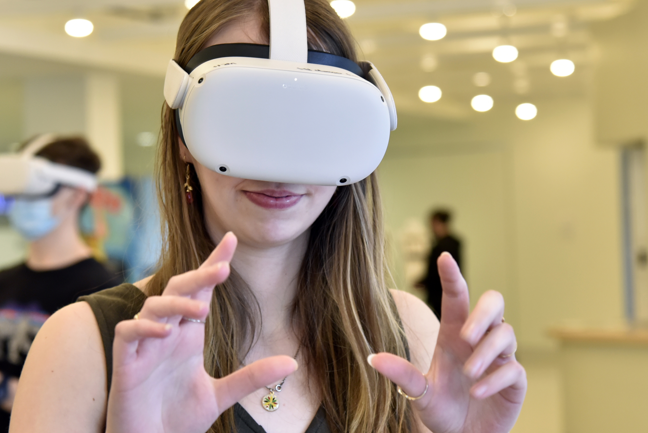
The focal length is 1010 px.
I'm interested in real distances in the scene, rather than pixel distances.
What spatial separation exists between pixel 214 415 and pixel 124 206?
6.70 meters

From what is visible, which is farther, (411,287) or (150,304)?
(411,287)

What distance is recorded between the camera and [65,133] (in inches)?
317

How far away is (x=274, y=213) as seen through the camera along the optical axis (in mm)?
1091

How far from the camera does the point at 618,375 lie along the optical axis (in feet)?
22.1

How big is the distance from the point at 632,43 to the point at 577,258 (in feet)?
19.3

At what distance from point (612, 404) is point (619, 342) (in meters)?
0.42

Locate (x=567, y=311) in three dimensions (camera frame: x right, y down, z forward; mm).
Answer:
(2900, 1134, 12296)

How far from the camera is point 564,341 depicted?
6.98 m

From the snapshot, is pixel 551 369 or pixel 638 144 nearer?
pixel 638 144

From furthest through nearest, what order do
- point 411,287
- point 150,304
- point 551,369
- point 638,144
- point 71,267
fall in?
1. point 551,369
2. point 411,287
3. point 638,144
4. point 71,267
5. point 150,304

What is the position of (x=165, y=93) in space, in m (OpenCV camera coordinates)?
(-0.18, -0.14, 1.15)

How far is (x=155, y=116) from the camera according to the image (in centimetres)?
1113

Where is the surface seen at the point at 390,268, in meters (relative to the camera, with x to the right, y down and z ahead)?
(0.09, 0.07, 1.34)

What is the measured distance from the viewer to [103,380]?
3.49 ft

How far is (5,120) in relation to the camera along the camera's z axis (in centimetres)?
1077

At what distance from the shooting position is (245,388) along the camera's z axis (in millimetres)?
914

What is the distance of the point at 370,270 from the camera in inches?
50.5

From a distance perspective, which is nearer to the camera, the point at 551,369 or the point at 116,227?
the point at 116,227

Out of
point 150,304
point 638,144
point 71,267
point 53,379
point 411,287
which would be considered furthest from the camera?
point 411,287

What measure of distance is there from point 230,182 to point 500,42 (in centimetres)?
701

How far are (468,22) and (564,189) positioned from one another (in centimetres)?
446

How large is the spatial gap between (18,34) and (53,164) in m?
4.30
